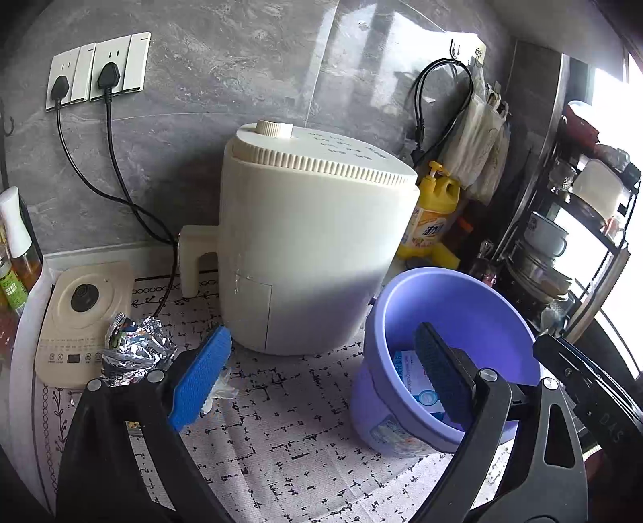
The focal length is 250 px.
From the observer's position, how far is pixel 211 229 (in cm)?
28.9

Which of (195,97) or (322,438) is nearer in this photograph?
(322,438)

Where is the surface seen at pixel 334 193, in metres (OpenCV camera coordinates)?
(0.010, -0.048, 0.181)

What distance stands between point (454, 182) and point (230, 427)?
63.0 centimetres

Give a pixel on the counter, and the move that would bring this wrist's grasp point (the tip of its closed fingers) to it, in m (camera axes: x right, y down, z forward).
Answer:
(289, 442), offset (-0.035, 0.172, 0.088)

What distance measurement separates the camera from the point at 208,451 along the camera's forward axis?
0.183m

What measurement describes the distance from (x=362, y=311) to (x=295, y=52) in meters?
0.383

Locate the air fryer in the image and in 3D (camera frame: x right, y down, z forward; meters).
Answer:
(314,250), at (-0.006, -0.007, 0.210)

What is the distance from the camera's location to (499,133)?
449mm

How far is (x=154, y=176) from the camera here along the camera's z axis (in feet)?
0.970

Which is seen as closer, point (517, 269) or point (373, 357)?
point (373, 357)

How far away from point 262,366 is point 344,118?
40.5 centimetres

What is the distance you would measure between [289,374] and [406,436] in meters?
0.177

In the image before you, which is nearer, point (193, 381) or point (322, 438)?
point (193, 381)

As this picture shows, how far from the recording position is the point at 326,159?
17.5 centimetres

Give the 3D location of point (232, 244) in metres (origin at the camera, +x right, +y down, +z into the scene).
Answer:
(-0.082, -0.012, 0.219)

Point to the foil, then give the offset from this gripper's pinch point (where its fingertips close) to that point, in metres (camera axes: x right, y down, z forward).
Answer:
(136, 350), offset (-0.208, 0.069, 0.077)

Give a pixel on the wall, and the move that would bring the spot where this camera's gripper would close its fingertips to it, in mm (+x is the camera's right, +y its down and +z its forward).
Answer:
(225, 81), offset (-133, -281, 131)

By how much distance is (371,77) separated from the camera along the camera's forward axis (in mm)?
343

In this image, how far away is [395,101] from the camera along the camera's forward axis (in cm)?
38.9

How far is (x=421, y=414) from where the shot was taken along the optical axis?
4.84 inches
